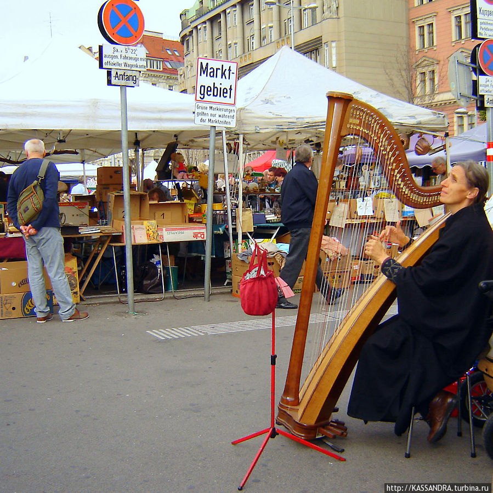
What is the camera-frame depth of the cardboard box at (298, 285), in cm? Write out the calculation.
Opposite edges: (299, 275), (296, 293)
True size across the view ≈ 25.6 cm
Size in pixels = √((299 − 296)² + (293 − 275)²) = 18 px
Focal length ≈ 600 px
Distance from the camera = focal length × true size ÷ size in pixels = 600 × 25.6 ÷ 18 = 853.3 cm
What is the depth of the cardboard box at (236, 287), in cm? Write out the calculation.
Opposite edges: (237, 275), (234, 297)
True size across the view ≈ 30.7 cm
Size in pixels = √((237 − 234)² + (297 − 275)²) = 22 px
Distance from the camera = focal length × true size ÷ size in pixels = 600 × 30.7 ÷ 22 = 837.3 cm
